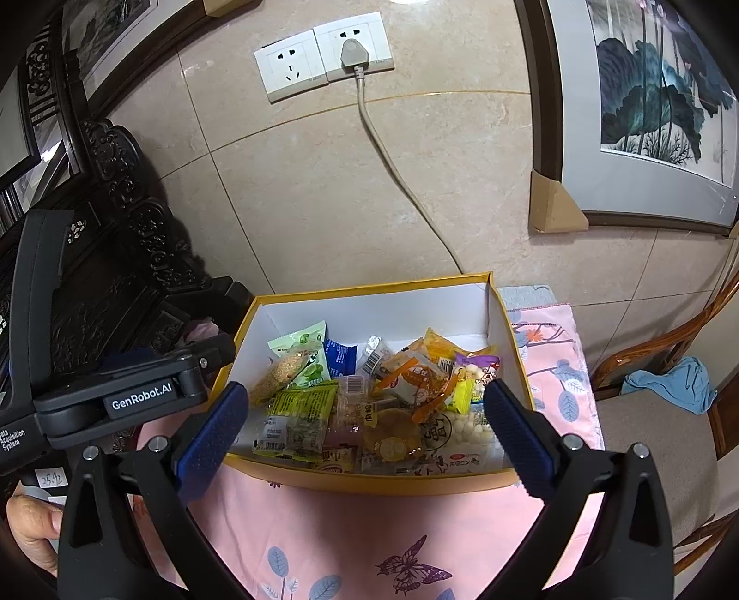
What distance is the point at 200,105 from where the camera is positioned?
0.298 m

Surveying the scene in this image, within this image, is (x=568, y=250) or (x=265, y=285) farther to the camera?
(x=265, y=285)

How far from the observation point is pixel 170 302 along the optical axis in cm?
48.0

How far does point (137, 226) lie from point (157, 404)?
45.7 centimetres

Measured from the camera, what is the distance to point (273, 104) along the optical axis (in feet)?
0.997

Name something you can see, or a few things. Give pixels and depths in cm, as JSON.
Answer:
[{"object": "pink-clothed tabletop", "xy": [369, 544], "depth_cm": 22.5}]

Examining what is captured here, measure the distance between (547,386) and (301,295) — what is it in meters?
0.353

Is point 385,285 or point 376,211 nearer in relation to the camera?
point 385,285

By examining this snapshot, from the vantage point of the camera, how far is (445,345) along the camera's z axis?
1.153 ft

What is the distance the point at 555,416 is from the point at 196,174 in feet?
2.109

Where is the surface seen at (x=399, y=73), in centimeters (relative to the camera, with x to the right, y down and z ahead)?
(4.1, -28.3, 26.5)

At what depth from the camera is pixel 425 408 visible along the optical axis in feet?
0.808

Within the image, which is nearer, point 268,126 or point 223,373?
point 223,373

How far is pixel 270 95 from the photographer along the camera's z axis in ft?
0.955

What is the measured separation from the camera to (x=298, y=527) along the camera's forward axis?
249 millimetres

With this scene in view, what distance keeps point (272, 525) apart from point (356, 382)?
218 millimetres

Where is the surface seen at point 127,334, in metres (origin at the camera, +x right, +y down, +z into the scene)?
(-0.437, 0.058, 0.382)

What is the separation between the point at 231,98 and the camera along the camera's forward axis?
29.4 centimetres
